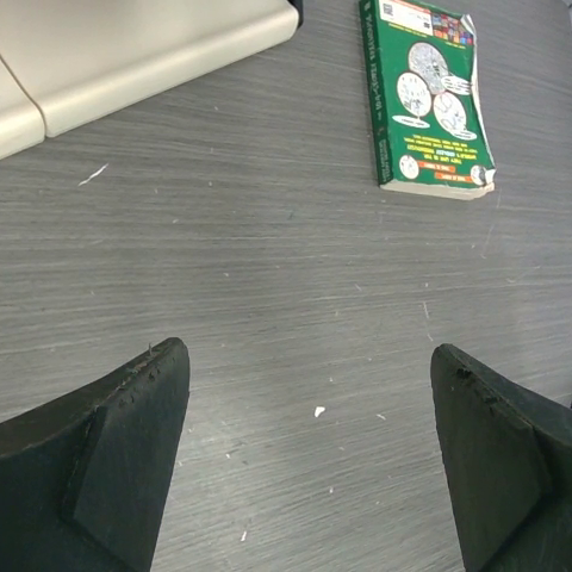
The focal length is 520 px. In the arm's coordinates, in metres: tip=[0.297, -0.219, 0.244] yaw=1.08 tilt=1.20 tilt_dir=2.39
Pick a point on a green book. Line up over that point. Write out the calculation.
Green book: at (434, 155)
Spot straight below the gripper: (115, 387)
Gap right in the picture ≈ 0.266 m
Gap up in the picture ≈ 0.228 m
Picture right, in the arm's axes = (cos(yaw), sin(yaw)) = (cos(1.08), sin(1.08)) = (0.471, 0.882)
Picture up, in the arm's axes = (-sin(yaw), cos(yaw)) = (-0.882, 0.471)
Move = gap right × picture right + gap up × picture up = 0.266 × (0.471, 0.882) + 0.228 × (-0.882, 0.471) = (-0.076, 0.342) m
New position = tip + move = (0.297, -0.219) + (-0.076, 0.342) = (0.221, 0.123) m
Distance to move = √((-0.076)² + 0.342²) = 0.350 m
Lined up before the move (within 0.02 m)? 0.350 ≥ 0.02, so no
